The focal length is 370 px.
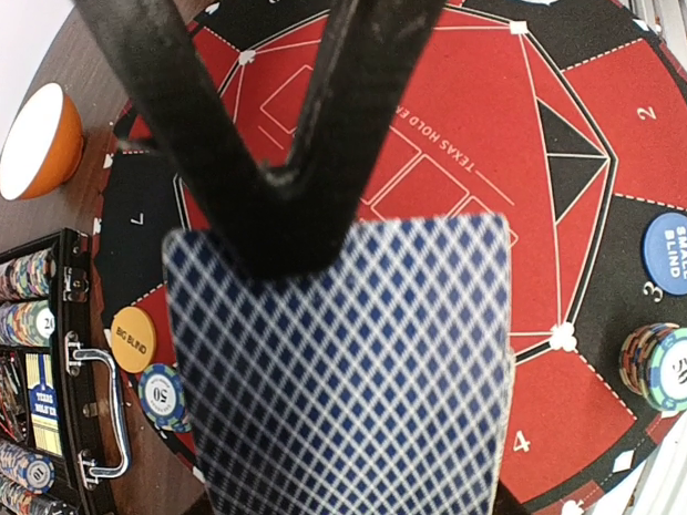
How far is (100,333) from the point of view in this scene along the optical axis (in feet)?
0.839

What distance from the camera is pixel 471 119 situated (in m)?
0.204

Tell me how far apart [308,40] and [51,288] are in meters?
0.273

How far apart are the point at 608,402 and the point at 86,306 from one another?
1.235ft

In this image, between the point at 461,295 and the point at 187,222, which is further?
the point at 187,222

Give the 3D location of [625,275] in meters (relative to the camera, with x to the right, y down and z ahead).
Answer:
(0.157, 0.009, 0.167)

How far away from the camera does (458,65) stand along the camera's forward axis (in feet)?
0.694

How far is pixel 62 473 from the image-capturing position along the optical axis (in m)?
0.245

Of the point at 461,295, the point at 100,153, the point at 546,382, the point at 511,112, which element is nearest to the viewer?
the point at 461,295

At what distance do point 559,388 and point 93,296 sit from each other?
340mm

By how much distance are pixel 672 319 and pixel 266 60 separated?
1.056ft

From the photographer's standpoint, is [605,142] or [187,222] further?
[187,222]

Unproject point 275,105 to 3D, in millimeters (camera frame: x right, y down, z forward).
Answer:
(-47, -105, 240)

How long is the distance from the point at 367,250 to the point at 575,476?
20.4 cm

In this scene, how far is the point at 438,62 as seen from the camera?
215mm

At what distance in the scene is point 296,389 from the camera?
54mm

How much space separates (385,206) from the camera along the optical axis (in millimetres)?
209

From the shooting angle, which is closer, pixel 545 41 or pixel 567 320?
pixel 567 320

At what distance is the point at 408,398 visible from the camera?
0.054 meters

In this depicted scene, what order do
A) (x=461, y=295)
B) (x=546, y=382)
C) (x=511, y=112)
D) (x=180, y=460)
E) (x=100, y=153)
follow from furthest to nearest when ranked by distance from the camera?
1. (x=100, y=153)
2. (x=180, y=460)
3. (x=511, y=112)
4. (x=546, y=382)
5. (x=461, y=295)

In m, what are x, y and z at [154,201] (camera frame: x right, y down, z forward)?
(-0.143, -0.043, 0.255)

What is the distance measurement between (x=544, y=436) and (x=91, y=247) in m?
0.360

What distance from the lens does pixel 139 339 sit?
9.28 inches
